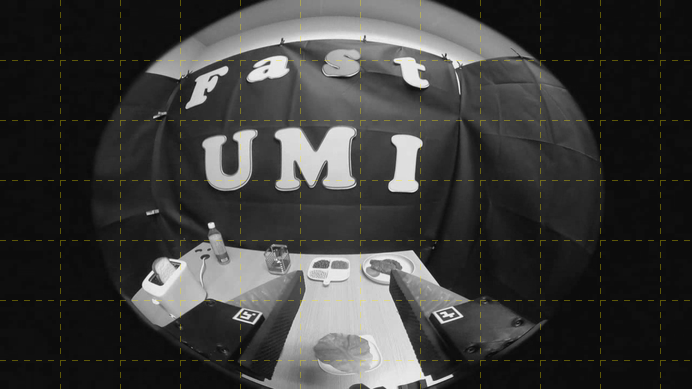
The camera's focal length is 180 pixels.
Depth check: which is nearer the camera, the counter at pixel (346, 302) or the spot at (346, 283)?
counter at pixel (346, 302)
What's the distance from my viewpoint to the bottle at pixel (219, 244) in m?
0.576
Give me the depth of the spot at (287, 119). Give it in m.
0.673
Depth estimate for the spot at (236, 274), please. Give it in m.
0.550
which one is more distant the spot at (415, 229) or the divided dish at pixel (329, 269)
spot at (415, 229)
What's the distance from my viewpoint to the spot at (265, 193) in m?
0.743
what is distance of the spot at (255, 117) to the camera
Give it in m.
0.648
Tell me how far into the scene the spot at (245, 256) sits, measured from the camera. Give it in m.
0.703
